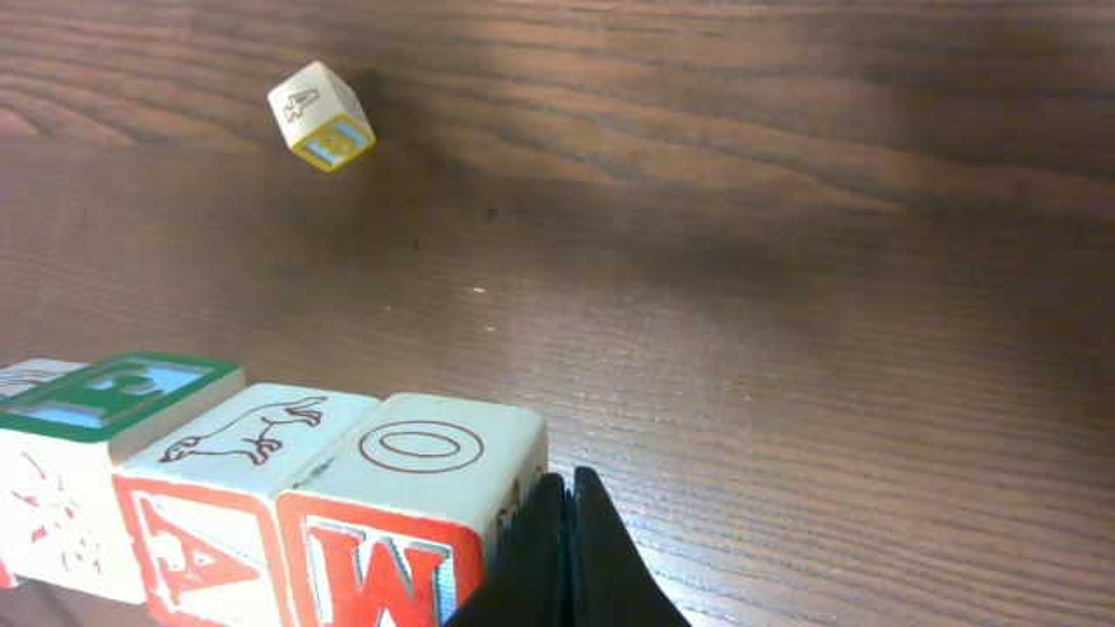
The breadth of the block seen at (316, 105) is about 3.5 centimeters.
